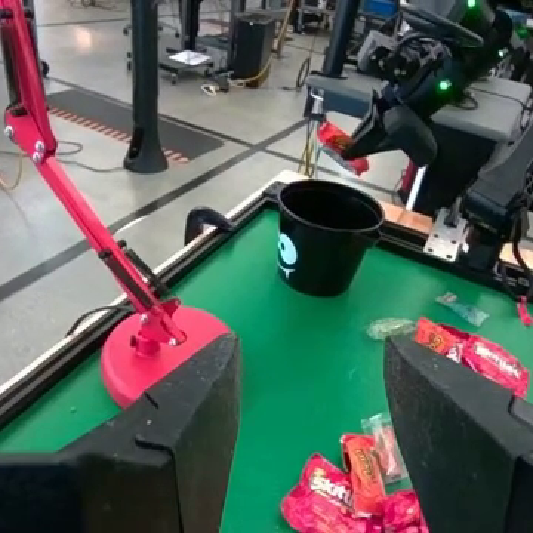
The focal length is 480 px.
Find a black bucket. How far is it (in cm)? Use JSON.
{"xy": [330, 215], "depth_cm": 72.2}
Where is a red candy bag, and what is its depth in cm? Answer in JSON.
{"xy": [360, 459], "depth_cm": 44.0}
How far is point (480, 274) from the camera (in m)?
0.748
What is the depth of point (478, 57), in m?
0.483
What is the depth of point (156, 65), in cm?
256.7
